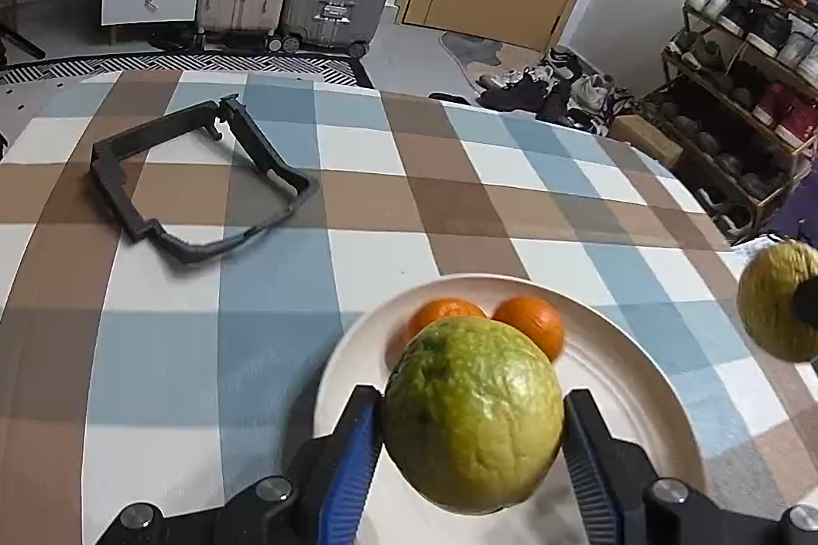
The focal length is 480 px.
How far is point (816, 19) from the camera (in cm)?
101.1
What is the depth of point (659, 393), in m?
0.254
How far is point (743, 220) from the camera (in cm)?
141.2
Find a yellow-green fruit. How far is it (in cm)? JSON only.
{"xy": [770, 281], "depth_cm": 16.0}
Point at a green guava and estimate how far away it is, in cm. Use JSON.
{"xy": [474, 396], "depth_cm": 10.0}
